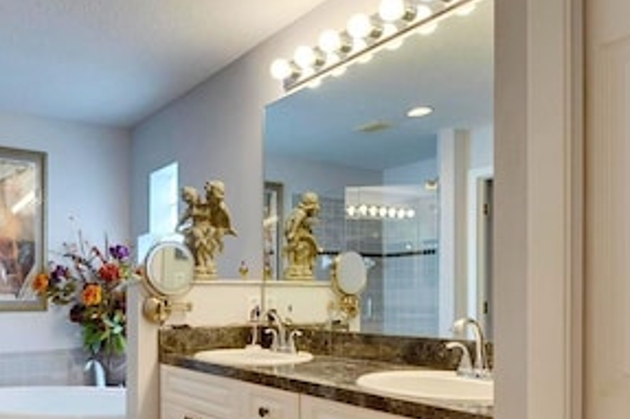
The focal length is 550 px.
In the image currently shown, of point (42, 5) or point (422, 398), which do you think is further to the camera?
point (42, 5)

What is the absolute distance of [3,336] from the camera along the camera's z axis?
3.21 m

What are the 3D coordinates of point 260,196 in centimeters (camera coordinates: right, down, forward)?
(-30, -5, 279)

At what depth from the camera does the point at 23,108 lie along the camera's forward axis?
3.41m

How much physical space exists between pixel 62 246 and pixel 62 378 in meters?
0.92

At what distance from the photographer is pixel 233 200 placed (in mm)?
2940

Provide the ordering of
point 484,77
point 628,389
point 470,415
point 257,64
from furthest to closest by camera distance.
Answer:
point 257,64 → point 484,77 → point 470,415 → point 628,389

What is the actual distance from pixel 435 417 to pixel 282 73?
1827 mm

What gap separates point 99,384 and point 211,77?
6.85ft

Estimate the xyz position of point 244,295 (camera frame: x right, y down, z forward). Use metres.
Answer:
(-0.34, 0.41, 2.51)

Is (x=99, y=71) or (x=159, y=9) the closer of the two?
(x=159, y=9)

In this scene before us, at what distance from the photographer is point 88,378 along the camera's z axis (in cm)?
344

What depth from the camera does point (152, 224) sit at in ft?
12.2

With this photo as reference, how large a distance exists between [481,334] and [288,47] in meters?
1.61

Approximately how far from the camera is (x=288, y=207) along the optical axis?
2.65 metres

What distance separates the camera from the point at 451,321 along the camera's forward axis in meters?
1.95

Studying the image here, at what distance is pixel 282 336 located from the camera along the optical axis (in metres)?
2.40

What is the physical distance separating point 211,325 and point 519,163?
1607 mm

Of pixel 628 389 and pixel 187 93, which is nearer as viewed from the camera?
pixel 628 389

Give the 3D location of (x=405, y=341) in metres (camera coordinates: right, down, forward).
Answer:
(0.31, 0.50, 2.08)

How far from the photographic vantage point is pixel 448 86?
206 centimetres

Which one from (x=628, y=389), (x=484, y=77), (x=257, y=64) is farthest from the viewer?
(x=257, y=64)

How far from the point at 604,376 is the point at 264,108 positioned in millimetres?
2111
